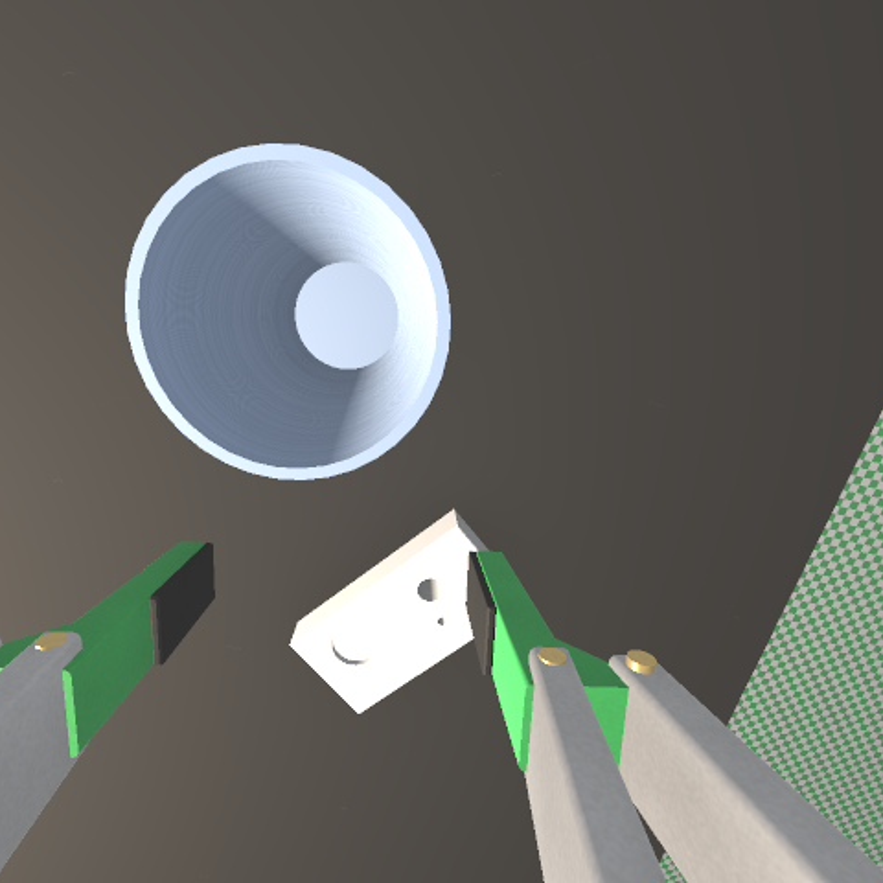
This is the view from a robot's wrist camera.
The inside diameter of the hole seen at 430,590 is 1.2 cm.
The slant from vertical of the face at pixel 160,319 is 6°.
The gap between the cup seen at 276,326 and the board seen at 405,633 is 7.7 cm.
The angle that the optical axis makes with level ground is 74°.
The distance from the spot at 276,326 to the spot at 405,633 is 15.6 cm.
